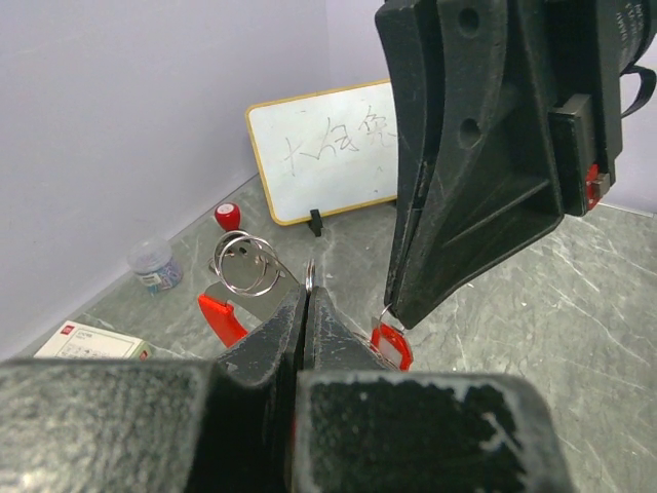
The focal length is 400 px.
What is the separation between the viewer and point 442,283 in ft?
0.549

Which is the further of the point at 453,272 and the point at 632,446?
the point at 632,446

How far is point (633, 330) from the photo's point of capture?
0.457m

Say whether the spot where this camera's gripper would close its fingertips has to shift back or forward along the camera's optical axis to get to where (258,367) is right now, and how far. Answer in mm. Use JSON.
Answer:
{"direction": "back", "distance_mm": 72}

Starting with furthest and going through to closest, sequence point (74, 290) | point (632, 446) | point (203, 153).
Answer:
point (203, 153) → point (74, 290) → point (632, 446)

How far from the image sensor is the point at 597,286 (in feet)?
1.663

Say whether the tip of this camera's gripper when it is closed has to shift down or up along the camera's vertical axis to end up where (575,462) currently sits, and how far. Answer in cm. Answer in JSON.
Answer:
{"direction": "down", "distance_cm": 17.6}

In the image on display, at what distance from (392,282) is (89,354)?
0.422 meters

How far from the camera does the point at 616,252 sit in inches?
21.54

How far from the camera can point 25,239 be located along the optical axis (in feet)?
1.600

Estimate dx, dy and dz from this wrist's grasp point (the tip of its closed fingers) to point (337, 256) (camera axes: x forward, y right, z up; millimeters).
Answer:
(439, 13, 8)

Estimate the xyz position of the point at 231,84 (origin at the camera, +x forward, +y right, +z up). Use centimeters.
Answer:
(66.6, -16.0, 27.3)

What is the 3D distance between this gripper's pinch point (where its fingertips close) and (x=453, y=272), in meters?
0.055

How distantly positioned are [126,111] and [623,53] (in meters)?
0.558

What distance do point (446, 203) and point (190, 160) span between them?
59.3 centimetres

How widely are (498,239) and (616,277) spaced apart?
45.8cm

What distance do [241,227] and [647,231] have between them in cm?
60.5

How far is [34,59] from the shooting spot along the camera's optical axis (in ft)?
1.419

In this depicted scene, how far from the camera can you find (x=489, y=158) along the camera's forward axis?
151 millimetres

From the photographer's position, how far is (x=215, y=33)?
1.980 feet

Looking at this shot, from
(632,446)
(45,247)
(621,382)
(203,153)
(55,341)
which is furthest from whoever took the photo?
(203,153)

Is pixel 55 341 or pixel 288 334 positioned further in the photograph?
pixel 55 341

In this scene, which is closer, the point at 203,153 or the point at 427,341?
the point at 427,341

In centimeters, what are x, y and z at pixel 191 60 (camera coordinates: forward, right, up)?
(58.9, -20.1, 27.9)

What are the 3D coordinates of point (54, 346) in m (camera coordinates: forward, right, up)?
(0.460, -0.315, -0.113)

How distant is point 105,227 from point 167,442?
2.038 feet

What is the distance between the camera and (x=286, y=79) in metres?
0.760
